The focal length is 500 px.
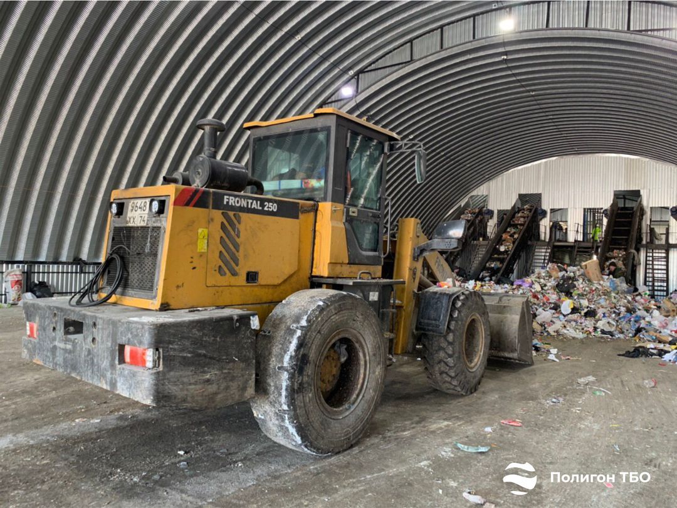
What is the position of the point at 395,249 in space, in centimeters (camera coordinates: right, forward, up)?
(58, 514, 4)

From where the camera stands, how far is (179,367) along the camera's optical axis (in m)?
2.75

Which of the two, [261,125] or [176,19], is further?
[176,19]

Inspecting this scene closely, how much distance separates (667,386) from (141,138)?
30.5 ft

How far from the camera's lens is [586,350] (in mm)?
7957

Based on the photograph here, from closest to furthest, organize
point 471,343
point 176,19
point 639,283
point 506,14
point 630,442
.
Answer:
point 630,442
point 471,343
point 176,19
point 506,14
point 639,283

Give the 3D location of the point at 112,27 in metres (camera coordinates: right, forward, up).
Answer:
(-3.50, 7.74, 3.50)

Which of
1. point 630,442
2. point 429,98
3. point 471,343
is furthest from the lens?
point 429,98

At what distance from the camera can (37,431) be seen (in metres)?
3.84

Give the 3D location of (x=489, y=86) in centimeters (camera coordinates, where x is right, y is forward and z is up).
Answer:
(411, 1361, 455)

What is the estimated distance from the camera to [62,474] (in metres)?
3.12

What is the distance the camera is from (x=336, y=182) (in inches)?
161

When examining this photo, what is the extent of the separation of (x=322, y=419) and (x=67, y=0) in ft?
23.0

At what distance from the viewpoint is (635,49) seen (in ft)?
35.2

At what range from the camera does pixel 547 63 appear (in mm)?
12328

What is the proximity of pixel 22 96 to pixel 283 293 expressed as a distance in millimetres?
6566

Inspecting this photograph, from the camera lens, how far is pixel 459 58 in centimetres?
1209

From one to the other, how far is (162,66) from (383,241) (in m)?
6.19

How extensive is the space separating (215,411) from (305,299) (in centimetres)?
173

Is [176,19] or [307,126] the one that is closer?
[307,126]

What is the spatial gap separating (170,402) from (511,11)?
1130cm

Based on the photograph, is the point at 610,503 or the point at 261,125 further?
the point at 261,125

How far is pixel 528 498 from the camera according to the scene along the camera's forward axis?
293cm
